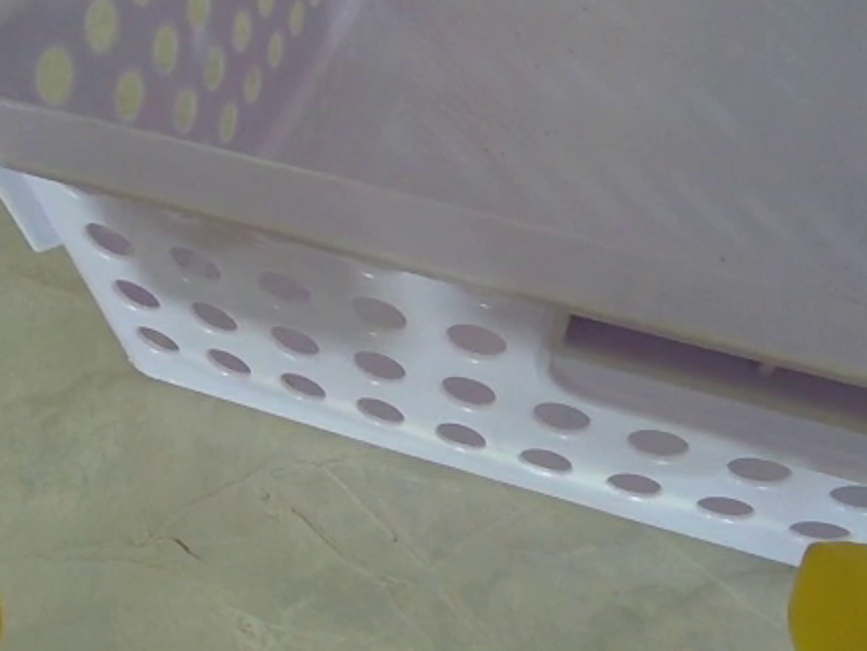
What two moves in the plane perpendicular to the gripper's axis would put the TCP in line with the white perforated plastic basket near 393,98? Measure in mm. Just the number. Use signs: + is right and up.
2, 22

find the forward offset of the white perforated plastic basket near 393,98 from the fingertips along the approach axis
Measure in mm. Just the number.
157

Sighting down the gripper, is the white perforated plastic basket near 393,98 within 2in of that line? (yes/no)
Yes.

